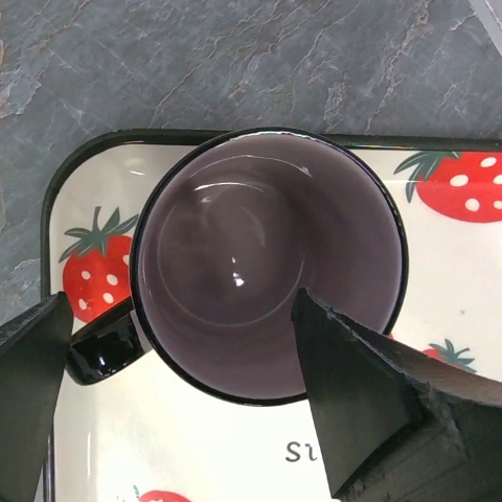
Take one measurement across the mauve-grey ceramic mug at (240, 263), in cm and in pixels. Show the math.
Actual size ≈ 8.7 cm
Endpoints: (131, 250), (405, 283)
Size in pixels = sqrt((405 - 131)^2 + (283 - 250)^2) = 276 px
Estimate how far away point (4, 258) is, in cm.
22.5
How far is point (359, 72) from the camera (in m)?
0.23
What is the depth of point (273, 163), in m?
0.17
